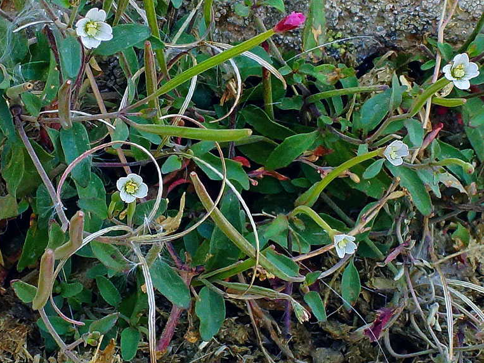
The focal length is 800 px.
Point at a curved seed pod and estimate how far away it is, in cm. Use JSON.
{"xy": [44, 280], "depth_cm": 18.6}
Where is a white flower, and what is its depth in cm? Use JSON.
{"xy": [94, 28], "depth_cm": 19.4}
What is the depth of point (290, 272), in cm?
22.7
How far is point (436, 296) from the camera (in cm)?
24.9
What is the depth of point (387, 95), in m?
0.234
